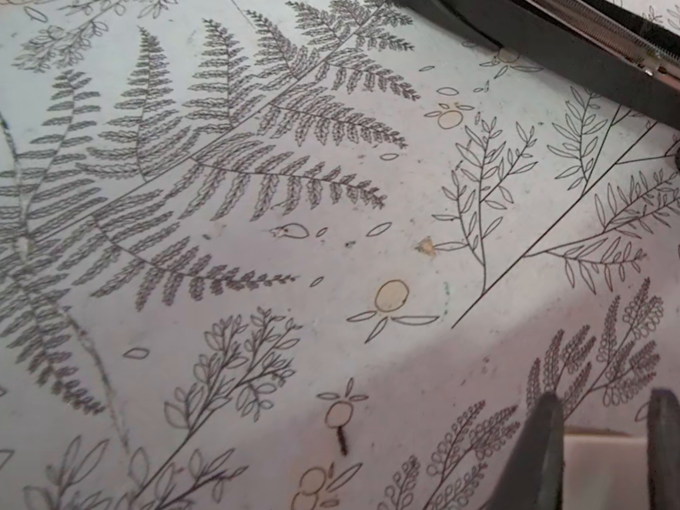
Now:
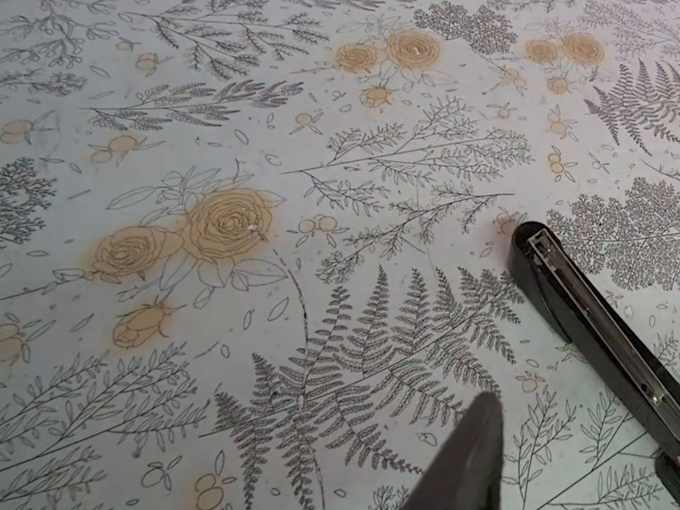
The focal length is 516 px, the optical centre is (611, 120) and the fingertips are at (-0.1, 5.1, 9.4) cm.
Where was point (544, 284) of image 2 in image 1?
out of view
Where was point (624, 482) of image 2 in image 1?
[636, 196]
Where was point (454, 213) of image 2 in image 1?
out of view
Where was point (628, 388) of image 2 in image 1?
[604, 65]
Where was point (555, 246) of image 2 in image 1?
out of view
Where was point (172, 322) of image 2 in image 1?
out of view
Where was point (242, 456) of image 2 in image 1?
out of view
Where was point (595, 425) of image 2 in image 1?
[570, 141]
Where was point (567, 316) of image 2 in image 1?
[480, 4]
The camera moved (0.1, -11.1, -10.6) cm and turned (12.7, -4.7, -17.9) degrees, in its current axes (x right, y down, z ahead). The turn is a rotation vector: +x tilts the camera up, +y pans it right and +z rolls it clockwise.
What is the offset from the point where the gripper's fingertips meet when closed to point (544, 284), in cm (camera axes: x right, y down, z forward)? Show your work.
In image 1: out of view, so can't triangulate
Depth by eye ≈ 29.7 cm
Right of the camera ≈ -3.8 cm
Down from the camera ≈ 8.7 cm
Offset = (right, down, depth) - fingertips = (-3.8, 8.7, 29.7) - (-0.1, 5.1, 9.4) = (-3.7, 3.6, 20.3) cm
Between the fingers? no
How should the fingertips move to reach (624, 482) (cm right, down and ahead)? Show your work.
In image 1: (636, 196)
Lens distortion: small, but non-square pixels can throw off triangulation
Depth by eye ≈ 26.6 cm
Right of the camera ≈ 0.8 cm
Down from the camera ≈ 17.4 cm
Offset = (right, down, depth) - fingertips = (0.8, 17.4, 26.6) - (-0.1, 5.1, 9.4) = (0.9, 12.3, 17.2) cm
Between the fingers? no
